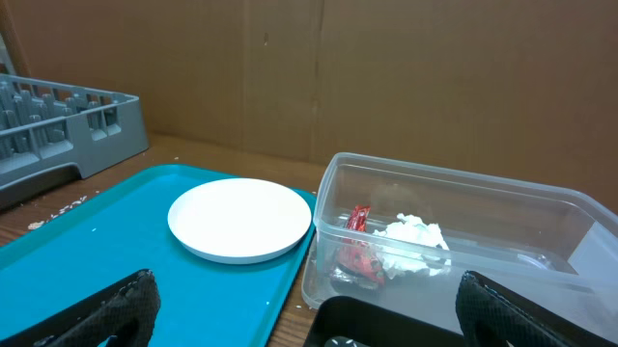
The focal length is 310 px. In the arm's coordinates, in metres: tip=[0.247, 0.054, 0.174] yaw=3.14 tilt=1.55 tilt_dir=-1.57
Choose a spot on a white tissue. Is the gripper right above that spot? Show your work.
White tissue: at (408, 230)
Going straight down, the gripper lands: below the image
Error right in the image: about 0.139 m
Error up in the image: about 0.243 m
Image right, in the arm's axes = (cos(yaw), sin(yaw)) = (cos(3.14), sin(3.14)) = (-1.000, 0.002)
Image up, in the arm's axes = (-sin(yaw), cos(yaw)) = (-0.002, -1.000)
Move = error right * image right + error up * image up = 0.139 * (-1.000, 0.002) + 0.243 * (-0.002, -1.000) = (-0.139, -0.243) m
Goal = tip + move = (0.247, 0.054) + (-0.139, -0.243) = (0.108, -0.189) m
Length of the move = sqrt((-0.139)^2 + (-0.243)^2) = 0.280 m
Lined up (within 0.02 m)? 0.280 >= 0.02, so no
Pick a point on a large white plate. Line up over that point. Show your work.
Large white plate: at (238, 220)
Going straight down, the gripper lands: below the image
Error right in the image: about -0.076 m
Error up in the image: about 0.287 m
Image right, in the arm's axes = (cos(yaw), sin(yaw)) = (cos(3.14), sin(3.14)) = (-1.000, 0.002)
Image up, in the arm's axes = (-sin(yaw), cos(yaw)) = (-0.002, -1.000)
Move = error right * image right + error up * image up = -0.076 * (-1.000, 0.002) + 0.287 * (-0.002, -1.000) = (0.075, -0.287) m
Goal = tip + move = (0.247, 0.054) + (0.075, -0.287) = (0.322, -0.233) m
Length of the move = sqrt(0.075^2 + (-0.287)^2) = 0.297 m
Lined up to begin with (within 0.02 m)? 0.297 >= 0.02, so no
